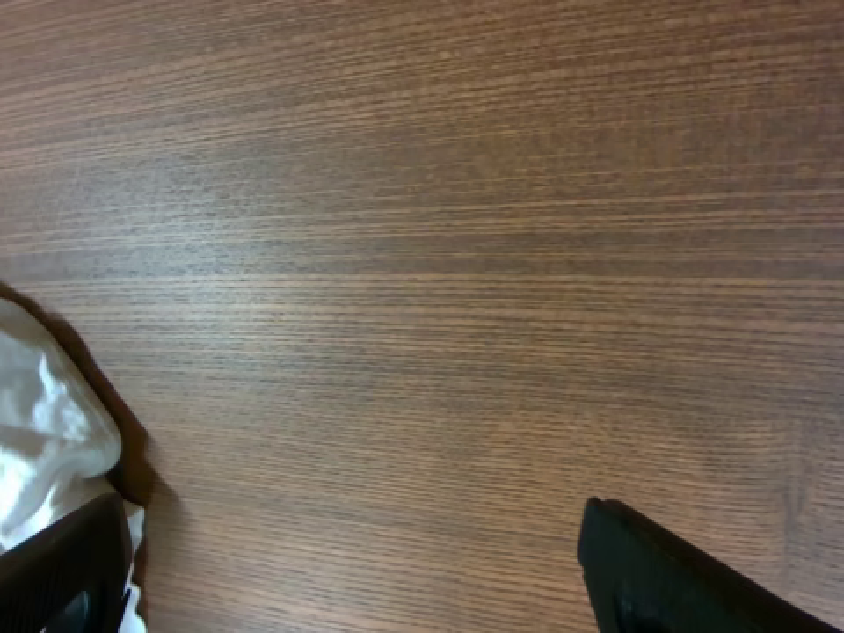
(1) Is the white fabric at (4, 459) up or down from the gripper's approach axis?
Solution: down
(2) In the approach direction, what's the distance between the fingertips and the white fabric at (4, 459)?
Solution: 0.125 meters
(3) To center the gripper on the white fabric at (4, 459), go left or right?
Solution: left
